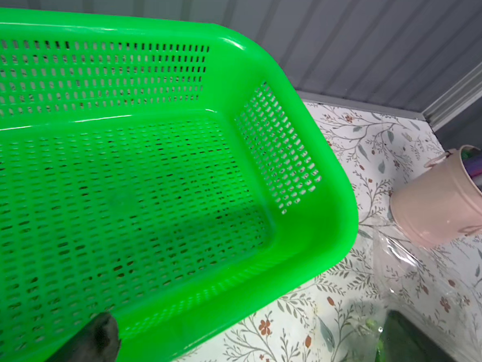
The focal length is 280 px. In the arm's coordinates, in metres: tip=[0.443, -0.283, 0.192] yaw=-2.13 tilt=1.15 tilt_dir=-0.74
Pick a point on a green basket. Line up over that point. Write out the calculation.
Green basket: pixel (93, 164)
Going straight down, the gripper lands at: (192, 350)
Offset right in the image ~ -0.101 m
Offset up in the image ~ 0.152 m
Image right, in the arm's axes = (cos(yaw), sin(yaw)) = (cos(-2.13), sin(-2.13)) = (-0.531, -0.848)
Image up, in the arm's axes = (-sin(yaw), cos(yaw)) = (0.848, -0.531)
Move = offset right * image right + offset up * image up = -0.101 * (-0.531, -0.848) + 0.152 * (0.848, -0.531) = (0.183, 0.005) m
Target = tip + move = (0.443, -0.283) + (0.183, 0.005) = (0.626, -0.278) m
Distance to move = sqrt(0.183**2 + 0.005**2) = 0.183 m
Already lined up (within 0.02 m)? 0.183 >= 0.02, so no
